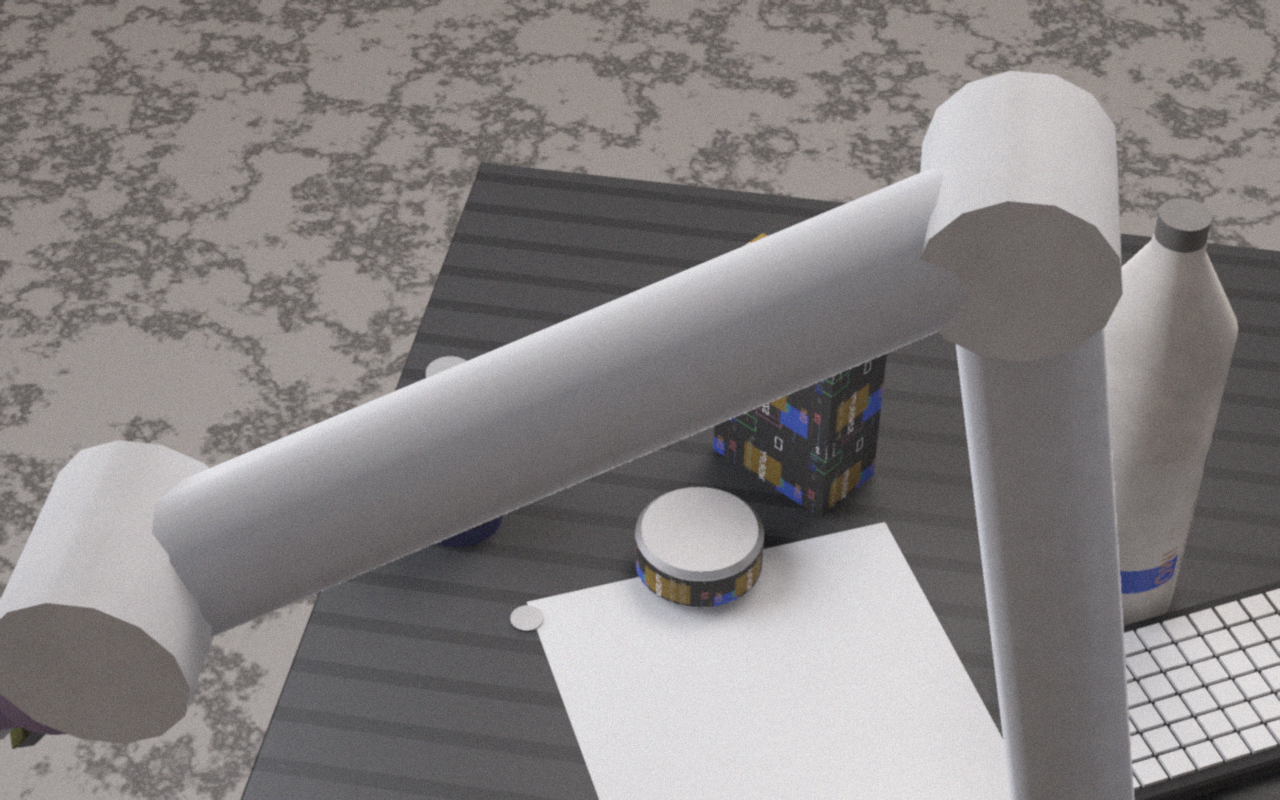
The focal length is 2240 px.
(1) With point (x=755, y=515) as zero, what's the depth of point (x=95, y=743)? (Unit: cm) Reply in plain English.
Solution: From the viewpoint, point (x=95, y=743) is farther than point (x=755, y=515) by approximately 104 cm.
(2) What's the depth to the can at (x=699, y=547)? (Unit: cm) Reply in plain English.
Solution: The can at (x=699, y=547) has a depth from the camera of 146 cm.
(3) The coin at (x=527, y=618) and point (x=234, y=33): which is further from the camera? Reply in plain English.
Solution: Of the coin at (x=527, y=618) and point (x=234, y=33), the camera is farther from point (x=234, y=33).
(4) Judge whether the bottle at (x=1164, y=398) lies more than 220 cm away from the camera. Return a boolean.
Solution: false
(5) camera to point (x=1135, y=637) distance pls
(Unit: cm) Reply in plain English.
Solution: By my estimate, point (x=1135, y=637) is 143 cm from the camera.
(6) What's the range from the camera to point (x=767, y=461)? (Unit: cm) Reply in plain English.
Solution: Relative to the camera, point (x=767, y=461) sits at a depth of 154 cm.
